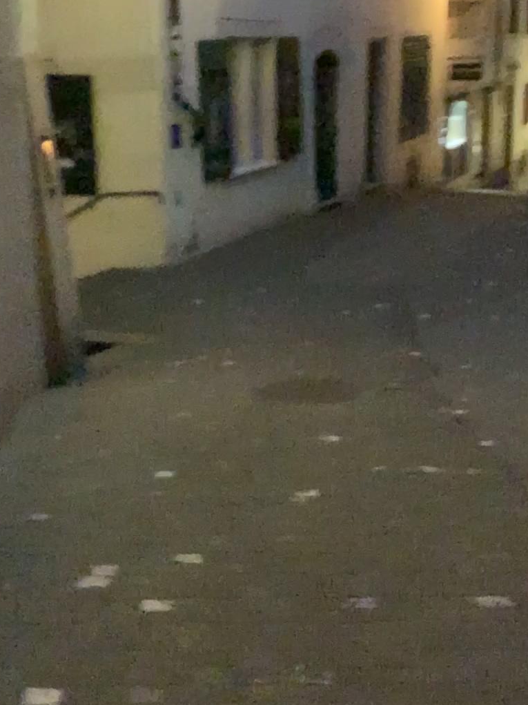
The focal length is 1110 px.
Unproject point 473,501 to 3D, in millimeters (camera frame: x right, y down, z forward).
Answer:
(872, 621, 4647)

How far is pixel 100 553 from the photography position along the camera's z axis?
402cm

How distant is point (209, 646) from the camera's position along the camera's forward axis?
129 inches

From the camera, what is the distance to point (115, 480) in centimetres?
486

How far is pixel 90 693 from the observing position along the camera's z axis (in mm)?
2976

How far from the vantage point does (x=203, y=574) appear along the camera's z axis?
3.84 metres

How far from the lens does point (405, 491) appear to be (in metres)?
4.77

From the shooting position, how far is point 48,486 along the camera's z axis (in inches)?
189

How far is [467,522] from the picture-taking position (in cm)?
440

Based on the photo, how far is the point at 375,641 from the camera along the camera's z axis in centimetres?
332
